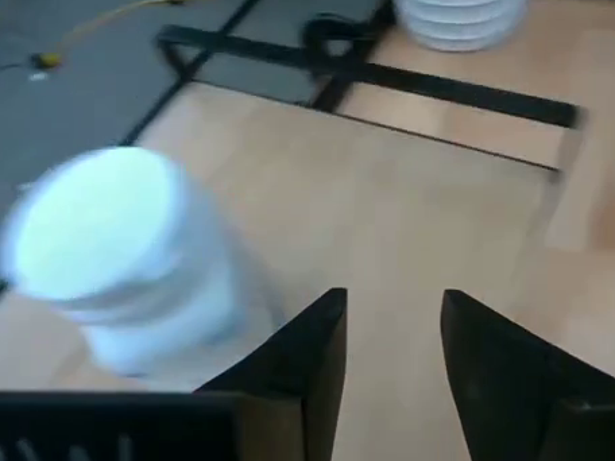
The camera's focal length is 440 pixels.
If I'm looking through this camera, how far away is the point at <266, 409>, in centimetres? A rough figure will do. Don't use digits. four centimetres
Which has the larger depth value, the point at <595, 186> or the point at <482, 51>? the point at <482, 51>
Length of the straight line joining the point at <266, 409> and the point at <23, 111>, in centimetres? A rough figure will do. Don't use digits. two hundred thirty-five centimetres
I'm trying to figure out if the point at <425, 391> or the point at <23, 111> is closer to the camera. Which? the point at <425, 391>
